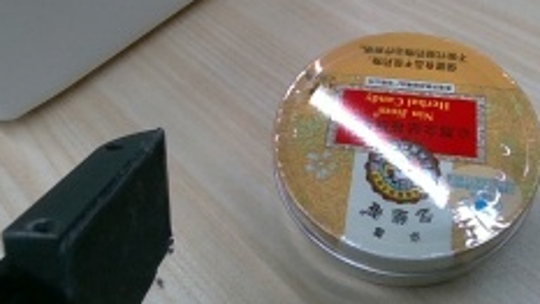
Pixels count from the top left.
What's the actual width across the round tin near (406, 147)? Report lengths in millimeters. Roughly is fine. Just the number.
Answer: 69
